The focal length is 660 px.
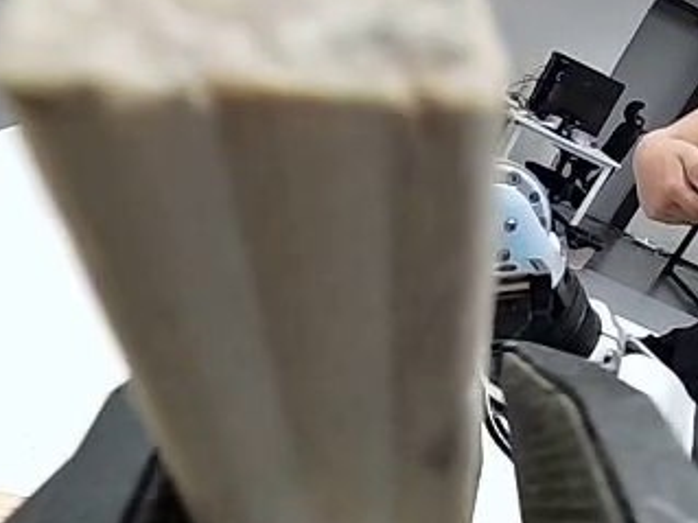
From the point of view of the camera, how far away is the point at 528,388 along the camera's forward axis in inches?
3.05

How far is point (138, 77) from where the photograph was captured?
45 millimetres

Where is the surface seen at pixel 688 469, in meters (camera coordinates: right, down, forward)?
(0.031, 0.019, 0.058)

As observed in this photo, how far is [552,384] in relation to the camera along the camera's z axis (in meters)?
0.07

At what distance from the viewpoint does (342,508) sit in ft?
0.21

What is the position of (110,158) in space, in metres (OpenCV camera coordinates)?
(-0.016, -0.007, 0.046)

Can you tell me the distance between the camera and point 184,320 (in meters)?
0.06

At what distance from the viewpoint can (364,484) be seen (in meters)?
0.06

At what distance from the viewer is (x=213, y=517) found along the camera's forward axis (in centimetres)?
6.5

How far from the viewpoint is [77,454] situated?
0.210 ft

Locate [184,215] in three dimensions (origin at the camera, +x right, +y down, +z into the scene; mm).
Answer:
(-12, -3, 50)

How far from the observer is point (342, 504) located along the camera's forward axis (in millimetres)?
62
